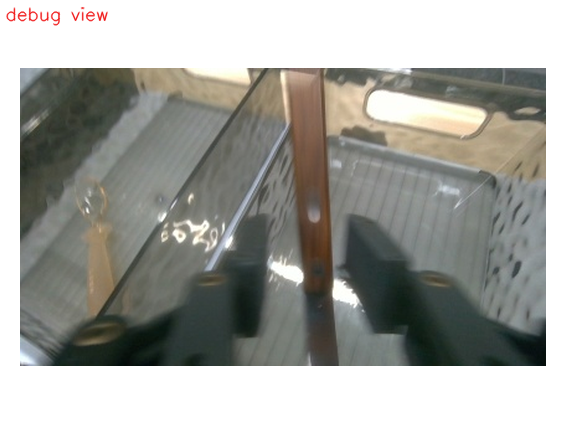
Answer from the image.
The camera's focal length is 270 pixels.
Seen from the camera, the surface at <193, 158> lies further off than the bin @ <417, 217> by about 53 millimeters.
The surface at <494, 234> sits 193 millimeters from the camera.
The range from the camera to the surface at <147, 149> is 279 millimeters.
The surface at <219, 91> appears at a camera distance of 282 millimeters.
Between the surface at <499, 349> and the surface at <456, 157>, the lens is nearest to the surface at <499, 349>.
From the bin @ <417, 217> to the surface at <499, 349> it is 179 millimeters.
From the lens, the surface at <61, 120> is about 241 millimeters away.
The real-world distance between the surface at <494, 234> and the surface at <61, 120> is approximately 368 millimeters.
